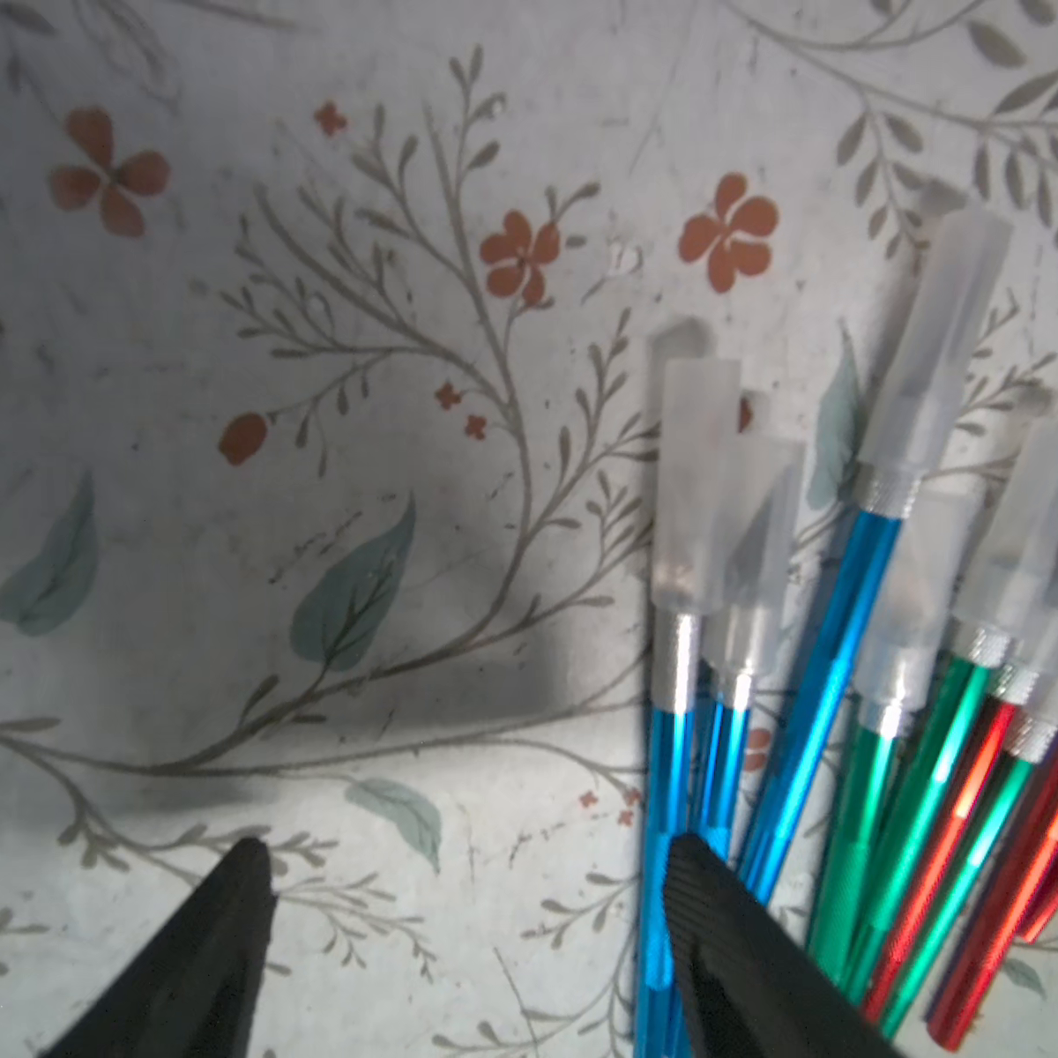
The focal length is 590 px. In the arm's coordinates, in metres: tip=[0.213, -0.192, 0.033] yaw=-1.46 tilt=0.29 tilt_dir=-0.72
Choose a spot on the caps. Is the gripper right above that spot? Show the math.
Caps: pixel (699, 496)
Where the gripper would land: (439, 780)
Gap right in the image ≈ 0.046 m
Gap up in the image ≈ 0.050 m
Image right, in the arm's axes = (cos(yaw), sin(yaw)) = (cos(-1.46), sin(-1.46)) = (0.111, -0.994)
Image up, in the arm's axes = (-sin(yaw), cos(yaw)) = (0.994, 0.111)
Move = gap right · image right + gap up · image up = 0.046 · (0.111, -0.994) + 0.050 · (0.994, 0.111) = (0.055, -0.040) m
New position = tip + move = (0.213, -0.192) + (0.055, -0.040) = (0.268, -0.232) m
Length of the move = √(0.055² + (-0.040)²) = 0.068 m
Lined up (within 0.02 m)? 0.068 ≥ 0.02, so no
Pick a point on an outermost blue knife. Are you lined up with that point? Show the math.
Outermost blue knife: pixel (669, 761)
Where the gripper would land: (439, 780)
Gap right in the image ≈ 0.043 m
Gap up in the image ≈ 0.001 m
Image right, in the arm's axes = (cos(yaw), sin(yaw)) = (cos(-1.46), sin(-1.46)) = (0.111, -0.994)
Image up, in the arm's axes = (-sin(yaw), cos(yaw)) = (0.994, 0.111)
Move = gap right · image right + gap up · image up = 0.043 · (0.111, -0.994) + 0.001 · (0.994, 0.111) = (0.006, -0.043) m
New position = tip + move = (0.213, -0.192) + (0.006, -0.043) = (0.219, -0.235) m
Length of the move = √(0.006² + (-0.043)²) = 0.043 m
Lined up (within 0.02 m)? 0.043 ≥ 0.02, so no
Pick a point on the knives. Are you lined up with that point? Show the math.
Knives: pixel (872, 763)
Where the gripper would land: (439, 780)
Gap right in the image ≈ 0.092 m
Gap up in the image ≈ -0.006 m, after correcting for the viewing angle (in raw pixels, the point is above the landing spot)
Image right, in the arm's axes = (cos(yaw), sin(yaw)) = (cos(-1.46), sin(-1.46)) = (0.111, -0.994)
Image up, in the arm's axes = (-sin(yaw), cos(yaw)) = (0.994, 0.111)
Move = gap right · image right + gap up · image up = 0.092 · (0.111, -0.994) + (-0.006) · (0.994, 0.111) = (0.004, -0.092) m
New position = tip + move = (0.213, -0.192) + (0.004, -0.092) = (0.217, -0.284) m
Length of the move = √(0.004² + (-0.092)²) = 0.092 m
Lined up (within 0.02 m)? 0.092 ≥ 0.02, so no
